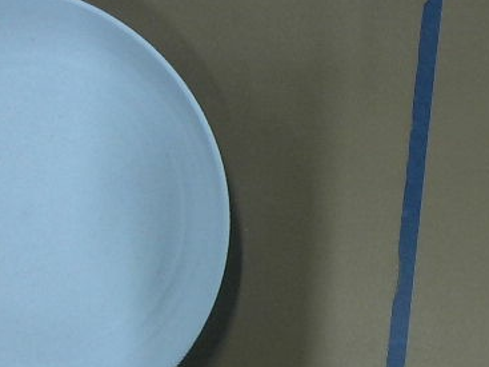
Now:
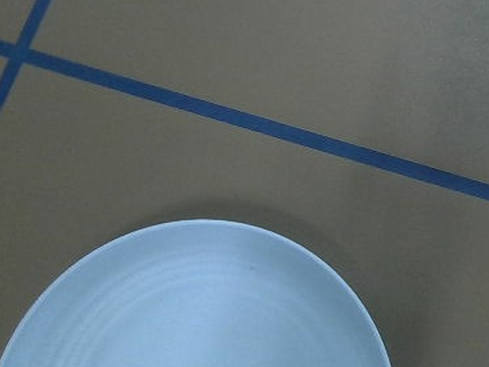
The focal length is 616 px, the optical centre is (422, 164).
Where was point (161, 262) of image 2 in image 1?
out of view
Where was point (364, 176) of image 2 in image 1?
out of view
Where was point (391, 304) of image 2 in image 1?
[211, 49]
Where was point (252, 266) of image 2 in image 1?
[39, 31]
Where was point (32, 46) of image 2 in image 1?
out of view
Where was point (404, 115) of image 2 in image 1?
out of view
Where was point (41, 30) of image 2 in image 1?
out of view
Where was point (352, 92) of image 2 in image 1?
out of view
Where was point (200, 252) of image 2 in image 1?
out of view
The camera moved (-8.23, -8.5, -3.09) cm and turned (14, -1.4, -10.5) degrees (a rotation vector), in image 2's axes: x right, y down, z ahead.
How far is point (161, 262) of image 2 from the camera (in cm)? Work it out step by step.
Match in image 1: out of view, so can't triangulate
Estimated depth ≈ 36.7 cm
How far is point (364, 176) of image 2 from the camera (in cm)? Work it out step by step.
Match in image 1: out of view, so can't triangulate
Estimated depth ≈ 39.3 cm
